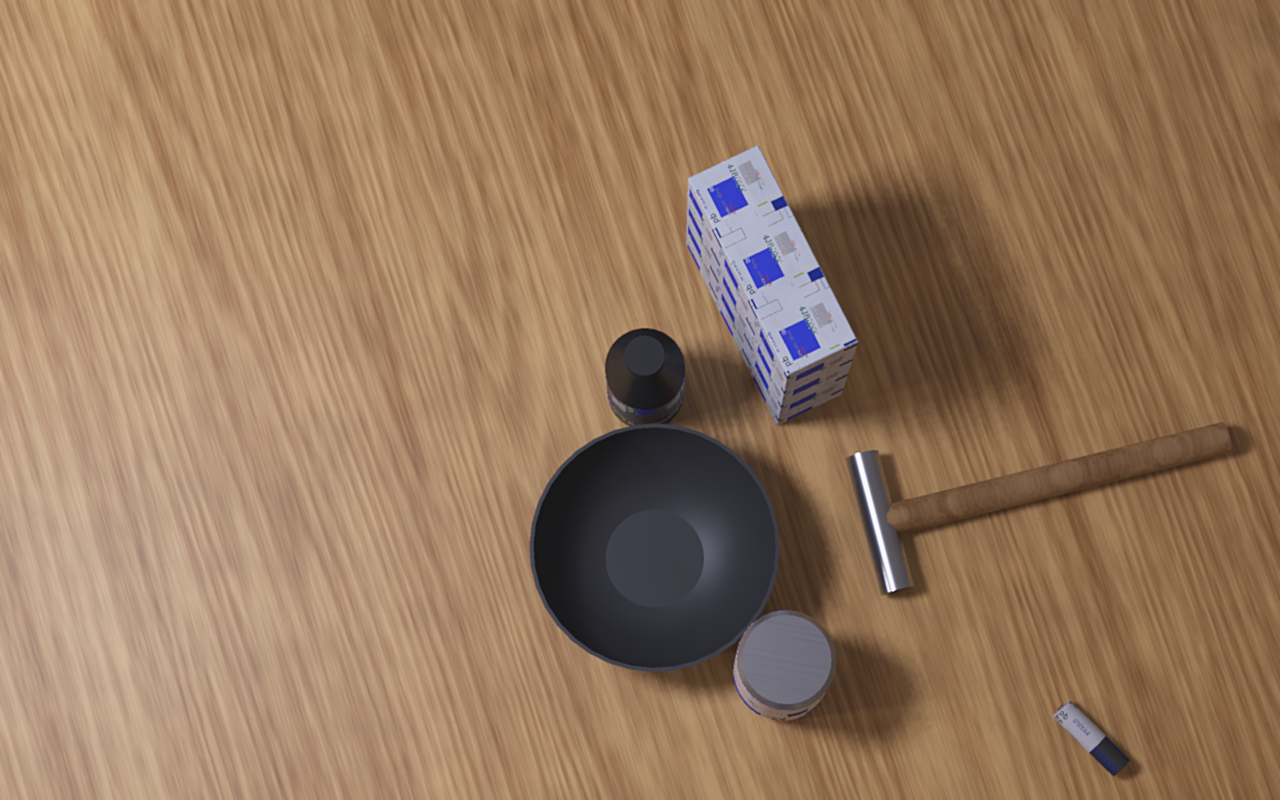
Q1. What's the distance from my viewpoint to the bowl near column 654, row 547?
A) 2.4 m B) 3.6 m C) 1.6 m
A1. A

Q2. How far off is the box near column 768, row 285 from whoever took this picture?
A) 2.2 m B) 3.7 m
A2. A

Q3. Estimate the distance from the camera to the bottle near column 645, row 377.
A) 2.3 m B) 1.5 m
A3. A

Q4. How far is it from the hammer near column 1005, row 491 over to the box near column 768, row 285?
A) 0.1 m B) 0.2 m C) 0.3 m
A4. C

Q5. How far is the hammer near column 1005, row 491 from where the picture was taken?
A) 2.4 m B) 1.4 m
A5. A

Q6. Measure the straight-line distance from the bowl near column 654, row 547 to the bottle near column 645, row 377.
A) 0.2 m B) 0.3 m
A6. A

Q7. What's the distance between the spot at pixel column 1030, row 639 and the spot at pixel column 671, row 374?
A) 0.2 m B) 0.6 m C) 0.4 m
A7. C

